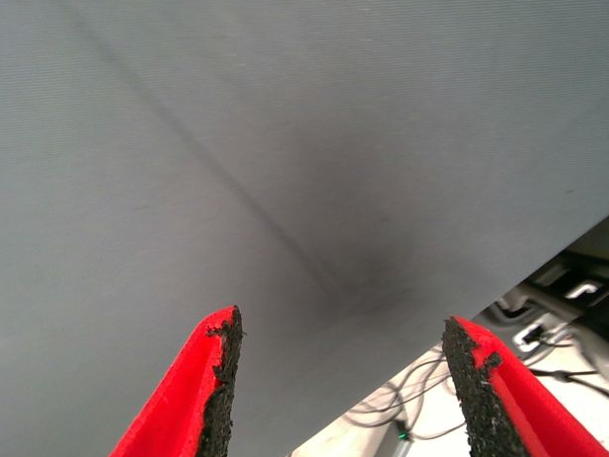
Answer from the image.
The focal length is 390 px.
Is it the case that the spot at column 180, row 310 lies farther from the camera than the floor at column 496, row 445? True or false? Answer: true
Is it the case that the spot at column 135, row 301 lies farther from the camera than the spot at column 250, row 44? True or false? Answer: true
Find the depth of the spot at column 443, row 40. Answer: Around 0.189m.
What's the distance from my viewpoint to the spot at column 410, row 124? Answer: It's about 0.199m away.
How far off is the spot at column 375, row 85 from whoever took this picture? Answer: Roughly 0.193m from the viewpoint.
